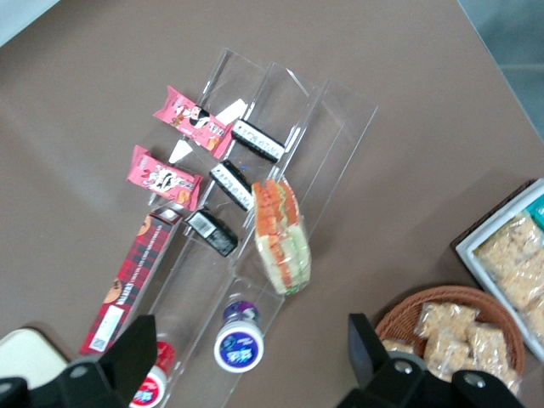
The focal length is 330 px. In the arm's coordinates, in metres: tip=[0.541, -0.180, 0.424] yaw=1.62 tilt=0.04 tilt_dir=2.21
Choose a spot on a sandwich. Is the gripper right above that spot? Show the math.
Sandwich: pixel (280, 234)
Where the gripper would land: (260, 238)
Offset right in the picture ≈ 0.020 m
Offset up in the picture ≈ 0.004 m
Picture right, in the arm's axes = (cos(yaw), sin(yaw)) = (cos(1.62), sin(1.62)) = (-0.049, 0.999)
Picture up, in the arm's axes = (-sin(yaw), cos(yaw)) = (-0.999, -0.049)
Move = offset right × picture right + offset up × picture up = 0.020 × (-0.049, 0.999) + 0.004 × (-0.999, -0.049) = (-0.005, 0.020) m
Target = tip + move = (0.541, -0.180) + (-0.005, 0.020) = (0.536, -0.160) m
Length of the move = √((-0.005)² + 0.020²) = 0.021 m
Lined up (within 0.02 m)? 0.021 ≥ 0.02, so no
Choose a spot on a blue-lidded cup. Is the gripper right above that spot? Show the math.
Blue-lidded cup: pixel (239, 347)
Where the gripper would land: (260, 238)
Offset right in the picture ≈ -0.029 m
Offset up in the picture ≈ -0.129 m
Picture right, in the arm's axes = (cos(yaw), sin(yaw)) = (cos(1.62), sin(1.62)) = (-0.049, 0.999)
Picture up, in the arm's axes = (-sin(yaw), cos(yaw)) = (-0.999, -0.049)
Move = offset right × picture right + offset up × picture up = -0.029 × (-0.049, 0.999) + (-0.129) × (-0.999, -0.049) = (0.130, -0.023) m
Target = tip + move = (0.541, -0.180) + (0.130, -0.023) = (0.671, -0.203) m
Length of the move = √(0.130² + (-0.023)²) = 0.132 m
Lined up (within 0.02 m)? 0.132 ≥ 0.02, so no
